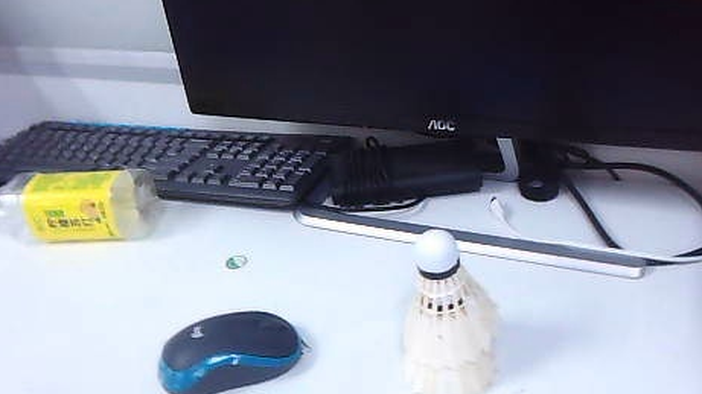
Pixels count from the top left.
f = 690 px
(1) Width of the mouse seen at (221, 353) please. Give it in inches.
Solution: 2.0
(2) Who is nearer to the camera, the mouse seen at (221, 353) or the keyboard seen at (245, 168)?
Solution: mouse
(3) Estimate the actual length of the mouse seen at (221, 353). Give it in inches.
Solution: 3.8
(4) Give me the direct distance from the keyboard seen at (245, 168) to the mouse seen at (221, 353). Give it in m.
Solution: 0.287
